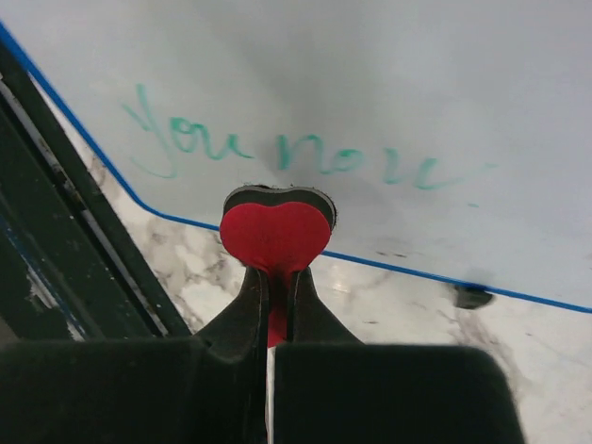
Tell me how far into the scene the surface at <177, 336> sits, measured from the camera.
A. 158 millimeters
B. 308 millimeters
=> B. 308 millimeters
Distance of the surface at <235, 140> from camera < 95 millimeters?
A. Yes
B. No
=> B. No
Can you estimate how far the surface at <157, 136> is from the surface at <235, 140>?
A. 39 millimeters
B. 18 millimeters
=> A. 39 millimeters
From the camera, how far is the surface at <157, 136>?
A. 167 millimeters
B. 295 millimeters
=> A. 167 millimeters
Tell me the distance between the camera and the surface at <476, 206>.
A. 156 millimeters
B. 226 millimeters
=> A. 156 millimeters
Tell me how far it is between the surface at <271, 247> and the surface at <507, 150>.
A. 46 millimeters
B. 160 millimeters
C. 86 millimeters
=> C. 86 millimeters
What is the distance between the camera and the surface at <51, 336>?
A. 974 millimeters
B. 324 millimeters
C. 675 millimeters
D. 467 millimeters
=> B. 324 millimeters
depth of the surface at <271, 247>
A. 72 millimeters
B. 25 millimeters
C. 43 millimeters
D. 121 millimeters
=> D. 121 millimeters
